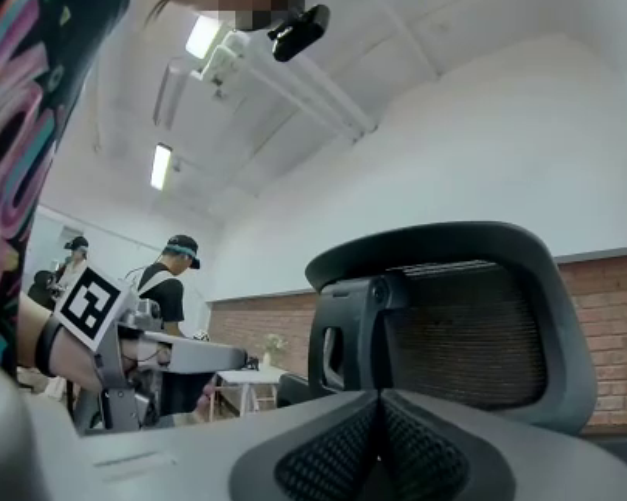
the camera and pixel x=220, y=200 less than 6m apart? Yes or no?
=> Yes.
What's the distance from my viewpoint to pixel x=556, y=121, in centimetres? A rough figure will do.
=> 64cm.
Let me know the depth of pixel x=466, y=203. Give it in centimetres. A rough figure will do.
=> 94cm.
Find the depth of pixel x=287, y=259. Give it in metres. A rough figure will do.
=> 2.19m.
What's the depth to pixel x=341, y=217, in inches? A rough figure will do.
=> 68in.
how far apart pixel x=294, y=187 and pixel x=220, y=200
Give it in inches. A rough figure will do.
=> 81in.
